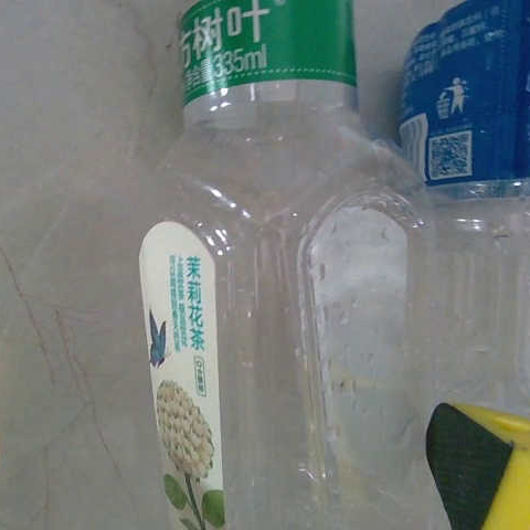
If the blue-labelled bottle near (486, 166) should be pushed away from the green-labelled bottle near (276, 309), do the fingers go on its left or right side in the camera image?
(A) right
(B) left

(B)

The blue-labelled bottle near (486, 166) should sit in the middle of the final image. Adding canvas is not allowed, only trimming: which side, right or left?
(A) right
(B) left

(B)

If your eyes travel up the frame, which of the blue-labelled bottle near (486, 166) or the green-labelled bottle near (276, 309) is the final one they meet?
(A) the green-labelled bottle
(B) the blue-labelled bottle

(B)

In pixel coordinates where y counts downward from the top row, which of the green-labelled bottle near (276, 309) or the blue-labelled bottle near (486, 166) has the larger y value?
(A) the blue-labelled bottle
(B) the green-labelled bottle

(B)

